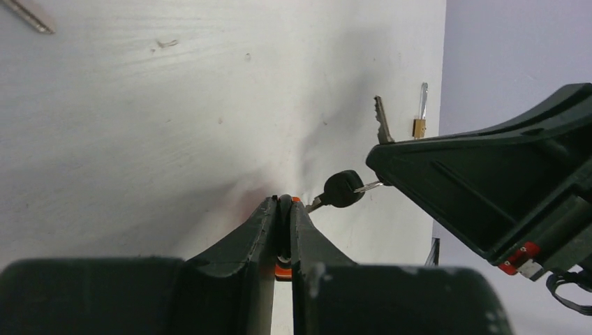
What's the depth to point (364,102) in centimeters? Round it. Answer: 29 cm
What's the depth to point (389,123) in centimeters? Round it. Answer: 35 cm
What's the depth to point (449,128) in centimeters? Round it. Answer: 61 cm
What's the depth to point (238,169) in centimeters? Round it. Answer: 17 cm
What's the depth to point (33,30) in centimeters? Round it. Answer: 9 cm
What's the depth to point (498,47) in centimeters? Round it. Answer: 52 cm
